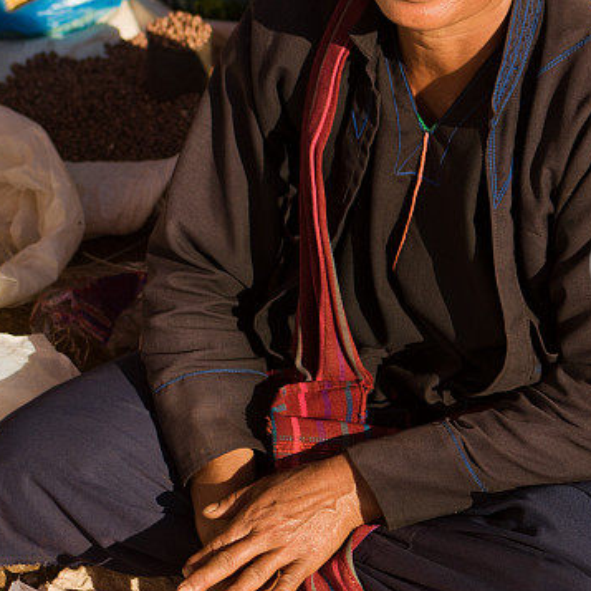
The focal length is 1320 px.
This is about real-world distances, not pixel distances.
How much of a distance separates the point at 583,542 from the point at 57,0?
213 cm

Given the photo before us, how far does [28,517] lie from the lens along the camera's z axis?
2.14 metres

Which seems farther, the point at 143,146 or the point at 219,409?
the point at 143,146

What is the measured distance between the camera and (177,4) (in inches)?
138

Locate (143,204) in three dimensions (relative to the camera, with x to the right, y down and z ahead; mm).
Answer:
(-345, -207, 2982)

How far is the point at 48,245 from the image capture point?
9.07 feet

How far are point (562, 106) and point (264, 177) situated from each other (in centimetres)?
51

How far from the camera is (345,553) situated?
6.27 feet

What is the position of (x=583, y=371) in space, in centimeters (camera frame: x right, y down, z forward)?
(40, 11, 184)

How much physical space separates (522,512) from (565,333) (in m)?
0.26

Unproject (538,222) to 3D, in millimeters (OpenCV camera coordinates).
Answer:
(339, -102, 1837)

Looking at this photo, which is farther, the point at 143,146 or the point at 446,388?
the point at 143,146

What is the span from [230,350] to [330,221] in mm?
285

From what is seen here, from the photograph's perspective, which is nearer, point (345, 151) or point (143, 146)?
point (345, 151)

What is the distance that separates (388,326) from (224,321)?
285mm

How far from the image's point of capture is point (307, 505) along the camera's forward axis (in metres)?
1.88

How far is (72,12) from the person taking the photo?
3.39m

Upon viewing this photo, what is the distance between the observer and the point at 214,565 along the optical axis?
1877mm

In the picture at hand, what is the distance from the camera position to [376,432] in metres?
2.05

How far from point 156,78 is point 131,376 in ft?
4.01

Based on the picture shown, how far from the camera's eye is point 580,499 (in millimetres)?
1905
